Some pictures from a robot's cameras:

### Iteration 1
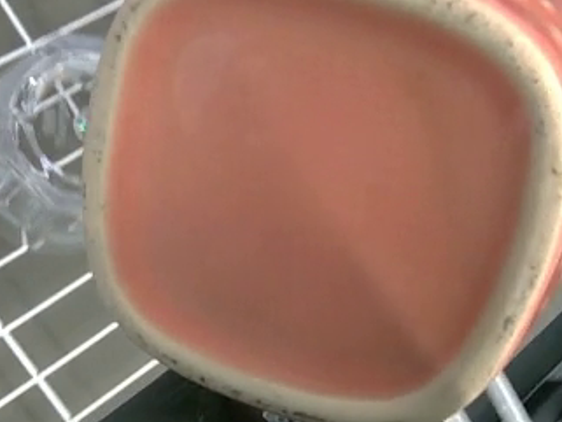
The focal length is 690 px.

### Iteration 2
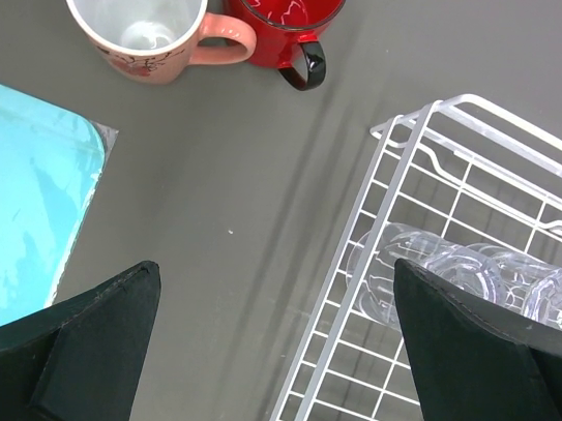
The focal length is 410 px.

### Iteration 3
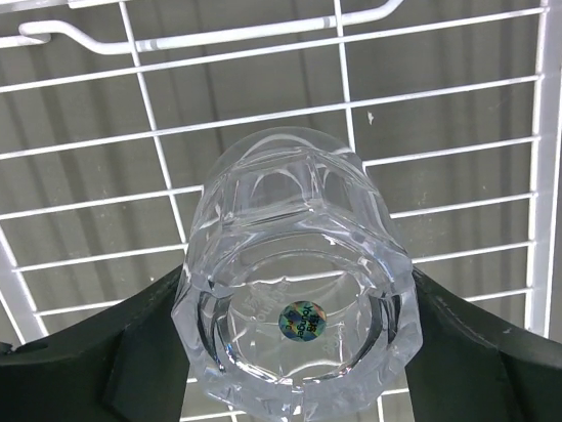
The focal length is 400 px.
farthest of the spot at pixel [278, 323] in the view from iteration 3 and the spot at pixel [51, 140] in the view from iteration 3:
the spot at pixel [51, 140] in the view from iteration 3
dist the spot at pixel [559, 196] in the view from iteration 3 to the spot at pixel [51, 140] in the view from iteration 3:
287 mm
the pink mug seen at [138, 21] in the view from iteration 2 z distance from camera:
323 mm
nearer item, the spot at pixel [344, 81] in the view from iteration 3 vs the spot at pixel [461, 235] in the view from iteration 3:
the spot at pixel [344, 81] in the view from iteration 3
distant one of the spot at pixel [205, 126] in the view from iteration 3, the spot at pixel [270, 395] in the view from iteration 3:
the spot at pixel [205, 126] in the view from iteration 3
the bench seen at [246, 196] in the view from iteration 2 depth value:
352 mm
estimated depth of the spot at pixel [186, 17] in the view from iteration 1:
69 mm
